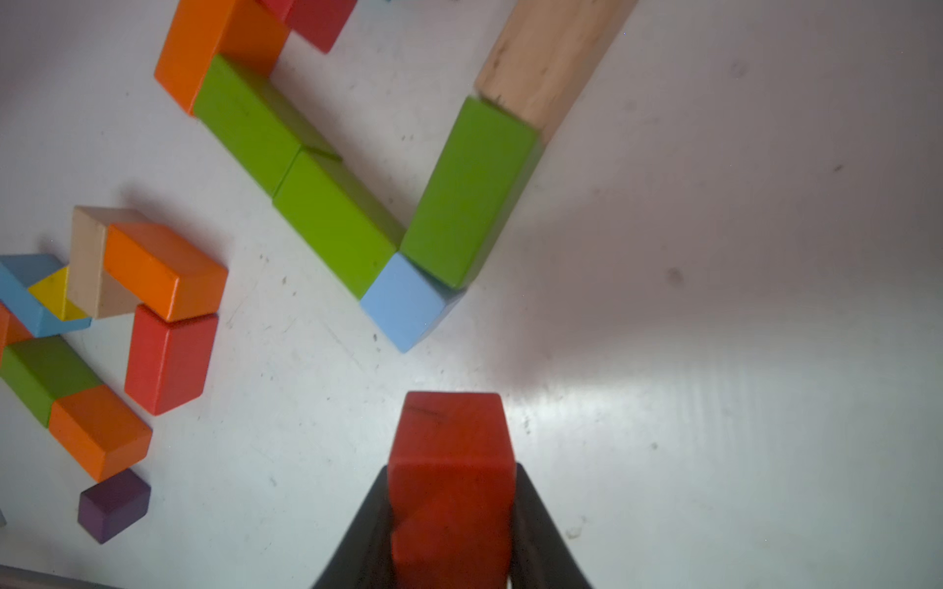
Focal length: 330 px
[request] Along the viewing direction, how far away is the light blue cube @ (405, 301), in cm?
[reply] ~14.5 cm
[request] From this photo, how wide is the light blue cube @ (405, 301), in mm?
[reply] ~33 mm
